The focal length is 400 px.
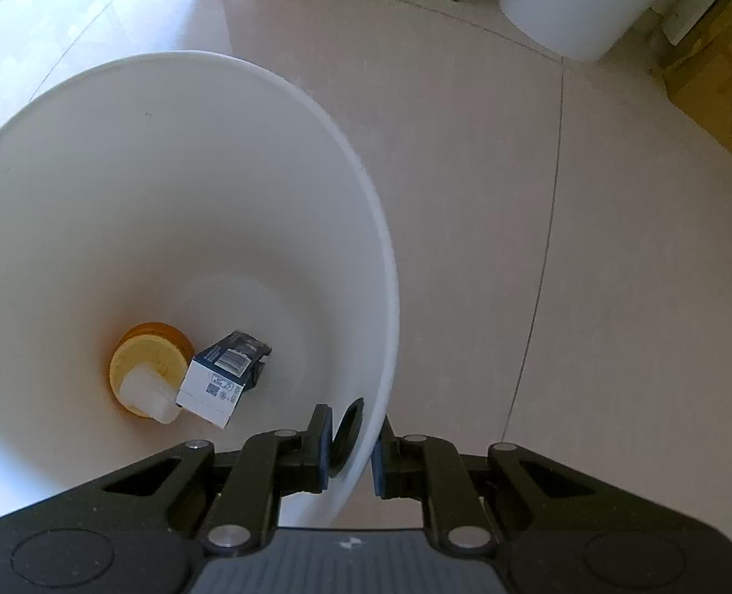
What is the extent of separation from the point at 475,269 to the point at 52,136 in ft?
1.292

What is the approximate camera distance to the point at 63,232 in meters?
0.196

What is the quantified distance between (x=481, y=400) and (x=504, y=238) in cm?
18.0

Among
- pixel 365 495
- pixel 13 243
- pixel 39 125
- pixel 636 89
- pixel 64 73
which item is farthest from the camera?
pixel 636 89

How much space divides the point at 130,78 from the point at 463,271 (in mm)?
358

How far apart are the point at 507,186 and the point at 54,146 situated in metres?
0.447

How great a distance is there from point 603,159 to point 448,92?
23.5 cm

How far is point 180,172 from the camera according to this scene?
204 mm

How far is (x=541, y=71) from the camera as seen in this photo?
1.692 ft

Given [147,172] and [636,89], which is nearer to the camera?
[147,172]

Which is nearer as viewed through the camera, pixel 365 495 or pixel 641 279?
pixel 365 495

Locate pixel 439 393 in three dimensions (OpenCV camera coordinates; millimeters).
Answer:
(74, 95, 400)

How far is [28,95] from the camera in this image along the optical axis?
0.438m

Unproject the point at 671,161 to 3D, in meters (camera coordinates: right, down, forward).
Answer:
(0.496, -0.234, 0.509)

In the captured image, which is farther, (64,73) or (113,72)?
(64,73)

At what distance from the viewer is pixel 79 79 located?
0.141m

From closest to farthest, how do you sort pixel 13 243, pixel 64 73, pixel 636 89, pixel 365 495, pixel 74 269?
pixel 13 243 → pixel 74 269 → pixel 365 495 → pixel 64 73 → pixel 636 89

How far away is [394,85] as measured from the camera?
480mm

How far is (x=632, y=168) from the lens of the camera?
49.2 cm

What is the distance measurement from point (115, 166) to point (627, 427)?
21.80 inches

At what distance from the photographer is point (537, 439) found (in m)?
0.398

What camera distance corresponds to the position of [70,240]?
202mm

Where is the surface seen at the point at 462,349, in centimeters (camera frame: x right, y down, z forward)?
(9.8, 5.3, 41.2)
